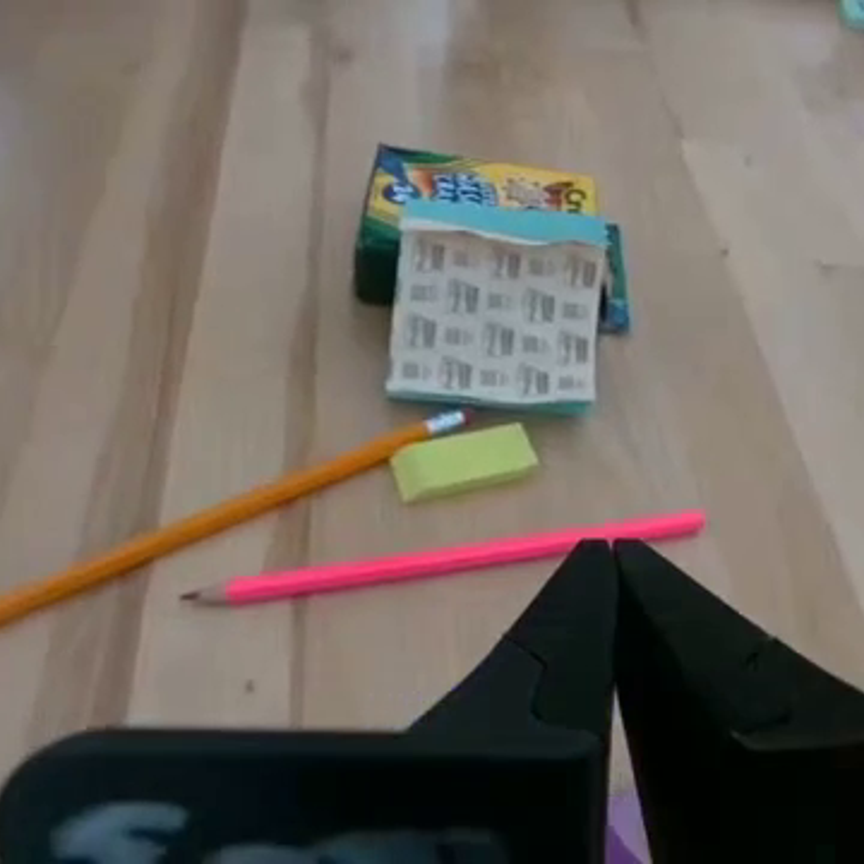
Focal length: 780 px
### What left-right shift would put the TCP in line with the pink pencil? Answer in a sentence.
The left/right gap between the gripper fingers and the pink pencil measures 7.3 centimetres left.

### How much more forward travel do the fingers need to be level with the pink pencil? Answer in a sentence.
To be level with the pink pencil, the gripper must still advance 11.4 centimetres.

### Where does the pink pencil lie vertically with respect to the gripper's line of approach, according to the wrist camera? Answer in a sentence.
In the gripper frame, the vertical correction needed to align with the pink pencil is 7.0 centimetres down.

